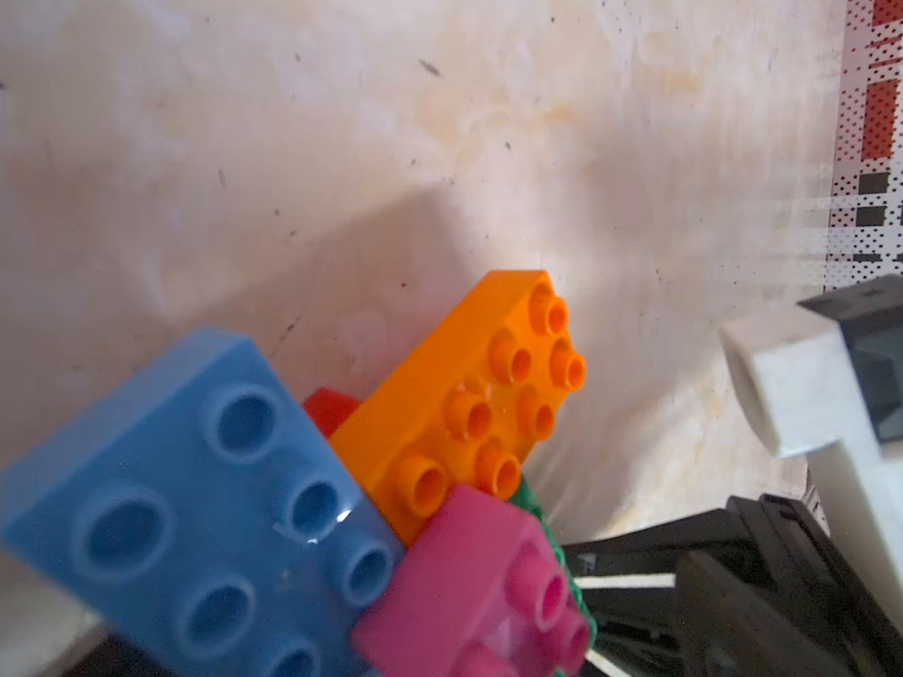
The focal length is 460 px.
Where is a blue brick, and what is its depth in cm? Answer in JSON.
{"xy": [199, 552], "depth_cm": 5.9}
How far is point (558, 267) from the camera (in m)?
0.167
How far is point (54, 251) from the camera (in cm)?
7.6
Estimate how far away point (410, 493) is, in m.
0.080
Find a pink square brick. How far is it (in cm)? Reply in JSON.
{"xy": [474, 625], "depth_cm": 7.2}
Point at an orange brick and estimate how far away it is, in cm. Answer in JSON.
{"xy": [456, 417], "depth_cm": 8.7}
